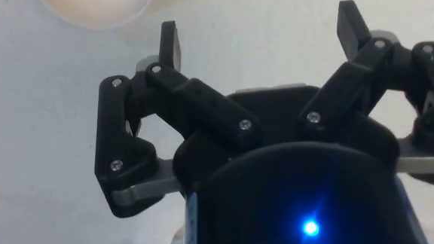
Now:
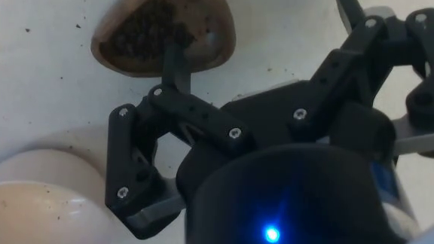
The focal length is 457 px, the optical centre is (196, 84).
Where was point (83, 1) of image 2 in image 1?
out of view
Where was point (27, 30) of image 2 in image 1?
out of view
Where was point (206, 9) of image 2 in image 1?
out of view
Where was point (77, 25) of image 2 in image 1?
out of view
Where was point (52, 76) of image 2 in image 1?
out of view
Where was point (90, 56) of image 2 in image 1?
out of view
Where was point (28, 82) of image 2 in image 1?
out of view
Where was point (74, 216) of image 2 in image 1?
out of view
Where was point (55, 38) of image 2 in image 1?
out of view
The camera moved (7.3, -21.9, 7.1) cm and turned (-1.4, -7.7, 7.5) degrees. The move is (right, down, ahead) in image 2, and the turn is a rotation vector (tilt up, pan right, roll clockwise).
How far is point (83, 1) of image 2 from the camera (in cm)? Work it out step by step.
Match in image 1: out of view, so can't triangulate
Depth by eye: about 30.2 cm
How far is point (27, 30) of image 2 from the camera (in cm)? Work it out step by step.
Match in image 1: out of view, so can't triangulate
Depth by eye: about 31.7 cm
